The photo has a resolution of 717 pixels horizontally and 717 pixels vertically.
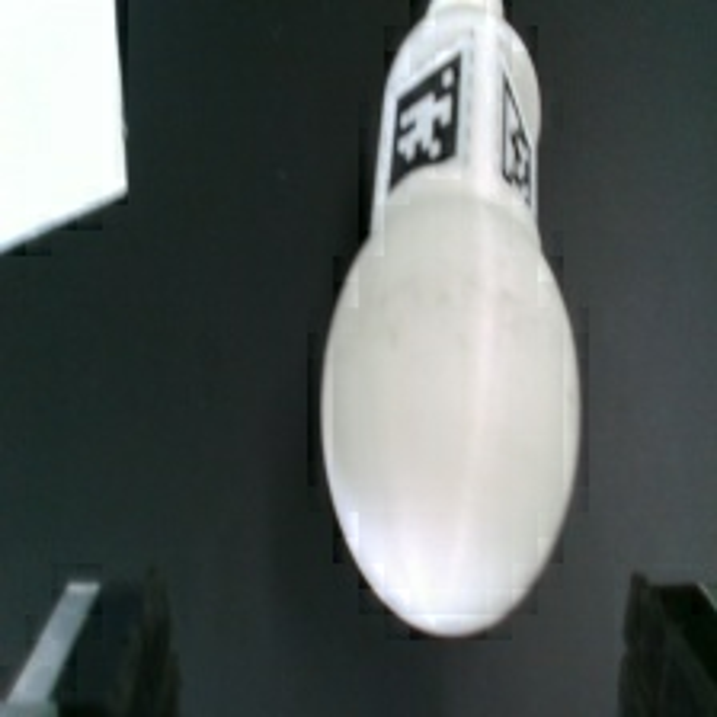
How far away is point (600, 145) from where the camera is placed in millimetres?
170

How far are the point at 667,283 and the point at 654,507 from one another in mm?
41

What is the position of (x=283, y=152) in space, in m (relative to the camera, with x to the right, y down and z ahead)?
(-0.028, -0.040, 0.177)

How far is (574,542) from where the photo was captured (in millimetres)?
145

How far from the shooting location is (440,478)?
0.324 feet

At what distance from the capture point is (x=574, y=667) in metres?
0.139

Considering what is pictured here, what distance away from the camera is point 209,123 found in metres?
0.182

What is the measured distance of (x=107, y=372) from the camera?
16.4 cm

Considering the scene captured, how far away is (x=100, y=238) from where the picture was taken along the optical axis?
175 mm

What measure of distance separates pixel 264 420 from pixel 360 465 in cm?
6.2

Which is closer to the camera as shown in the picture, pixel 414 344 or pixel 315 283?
pixel 414 344

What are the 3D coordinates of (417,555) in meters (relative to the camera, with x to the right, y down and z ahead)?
(0.011, 0.023, 0.101)

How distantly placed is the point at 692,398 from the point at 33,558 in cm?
20.0

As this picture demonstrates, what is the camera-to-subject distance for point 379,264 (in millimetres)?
106

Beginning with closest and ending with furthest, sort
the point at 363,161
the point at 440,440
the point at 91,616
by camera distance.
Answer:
the point at 91,616 → the point at 440,440 → the point at 363,161

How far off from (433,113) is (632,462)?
83 millimetres

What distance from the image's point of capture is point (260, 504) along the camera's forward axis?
0.502 feet

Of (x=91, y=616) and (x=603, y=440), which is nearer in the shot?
(x=91, y=616)

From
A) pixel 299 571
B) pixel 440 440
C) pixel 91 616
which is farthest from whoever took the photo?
pixel 299 571

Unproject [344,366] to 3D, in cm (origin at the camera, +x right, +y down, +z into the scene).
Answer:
(-0.4, 0.2, 10.8)

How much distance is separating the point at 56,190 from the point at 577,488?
0.182 m

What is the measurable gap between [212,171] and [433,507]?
0.115 metres

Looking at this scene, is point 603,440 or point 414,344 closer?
point 414,344
